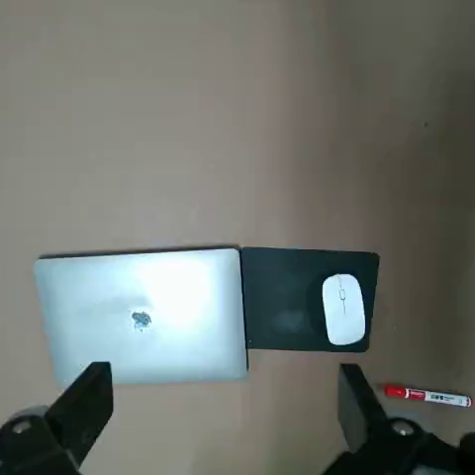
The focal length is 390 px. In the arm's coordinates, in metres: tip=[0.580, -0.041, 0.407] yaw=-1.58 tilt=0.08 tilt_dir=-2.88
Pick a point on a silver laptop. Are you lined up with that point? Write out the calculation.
Silver laptop: at (143, 312)
Where the gripper would land: (241, 220)
Offset right in the picture ≈ -0.148 m
Offset up in the picture ≈ -0.136 m
Picture right, in the arm's axes = (cos(yaw), sin(yaw)) = (cos(-1.58), sin(-1.58)) = (-0.009, -1.000)
Picture up, in the arm's axes = (-sin(yaw), cos(yaw)) = (1.000, -0.009)
Move = offset right × picture right + offset up × picture up = -0.148 × (-0.009, -1.000) + (-0.136) × (1.000, -0.009) = (-0.135, 0.149) m
New position = tip + move = (0.580, -0.041) + (-0.135, 0.149) = (0.445, 0.108) m
Distance to move = √((-0.135)² + 0.149²) = 0.201 m
Lined up (within 0.02 m)? 0.201 ≥ 0.02, so no
